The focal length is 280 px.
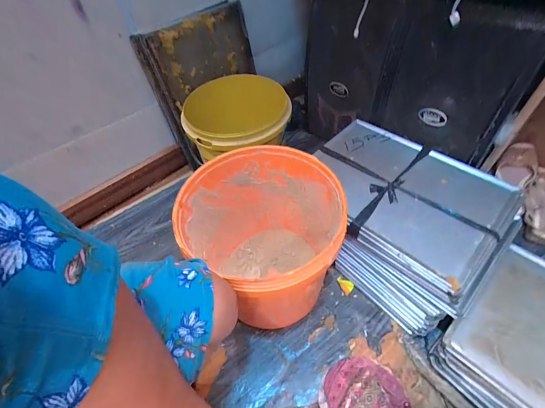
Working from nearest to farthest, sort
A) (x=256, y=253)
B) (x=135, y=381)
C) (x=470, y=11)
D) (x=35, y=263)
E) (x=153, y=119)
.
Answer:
(x=35, y=263) < (x=135, y=381) < (x=470, y=11) < (x=256, y=253) < (x=153, y=119)

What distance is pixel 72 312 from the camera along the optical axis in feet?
0.532

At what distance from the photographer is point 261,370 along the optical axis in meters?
0.614

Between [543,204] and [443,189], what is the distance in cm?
29.3

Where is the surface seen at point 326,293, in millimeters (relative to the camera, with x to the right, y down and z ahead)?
(136, 227, 706)

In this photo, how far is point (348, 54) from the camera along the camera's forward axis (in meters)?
0.777

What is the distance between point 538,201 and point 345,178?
500 mm

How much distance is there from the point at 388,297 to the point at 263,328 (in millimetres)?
294

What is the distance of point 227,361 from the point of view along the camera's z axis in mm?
631

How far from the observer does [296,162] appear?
58.6cm

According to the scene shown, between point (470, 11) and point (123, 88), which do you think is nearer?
point (470, 11)

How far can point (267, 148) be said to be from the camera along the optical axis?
0.586 m

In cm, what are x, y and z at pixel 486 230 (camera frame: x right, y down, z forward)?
(44.3, 5.5, 57.8)

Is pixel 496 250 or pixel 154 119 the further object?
pixel 154 119

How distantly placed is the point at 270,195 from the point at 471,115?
498 millimetres

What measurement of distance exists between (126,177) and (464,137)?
98.2 cm

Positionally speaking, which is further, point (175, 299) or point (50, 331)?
point (175, 299)

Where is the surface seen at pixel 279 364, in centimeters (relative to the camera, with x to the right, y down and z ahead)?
(1.5, 35.6, 61.7)

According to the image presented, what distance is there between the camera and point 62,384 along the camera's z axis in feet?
0.542

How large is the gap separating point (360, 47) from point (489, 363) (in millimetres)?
770

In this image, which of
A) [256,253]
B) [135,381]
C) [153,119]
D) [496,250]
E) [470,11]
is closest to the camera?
[135,381]

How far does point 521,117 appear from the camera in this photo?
630mm

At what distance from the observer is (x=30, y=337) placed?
0.145 m
